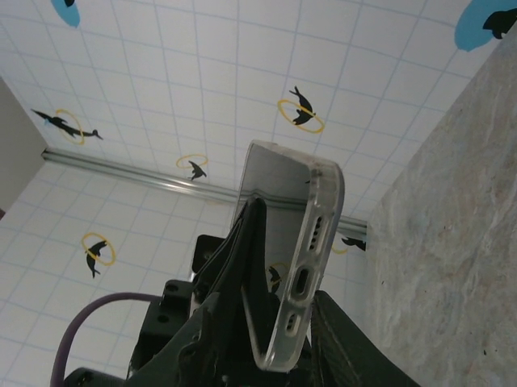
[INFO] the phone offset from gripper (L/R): Right 0.8 cm
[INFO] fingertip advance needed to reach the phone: 0.8 cm
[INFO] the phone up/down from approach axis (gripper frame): Up 1.2 cm
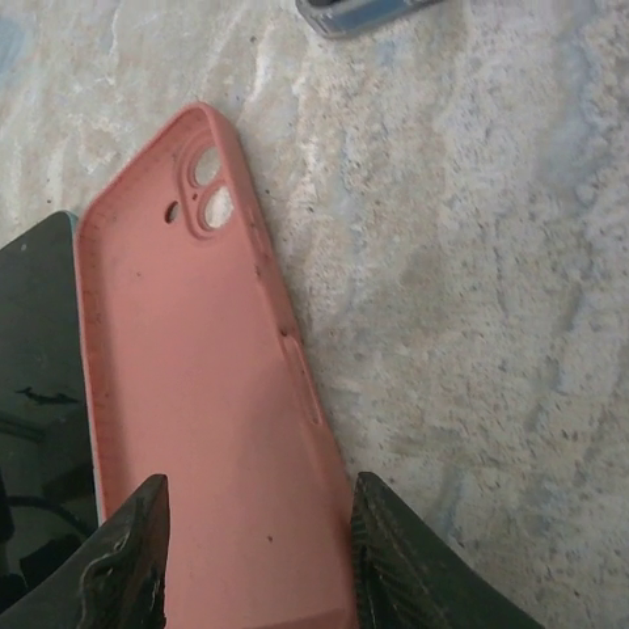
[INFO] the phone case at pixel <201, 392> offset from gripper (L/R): Left 1.6 cm
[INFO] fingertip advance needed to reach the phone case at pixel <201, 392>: 4.6 cm
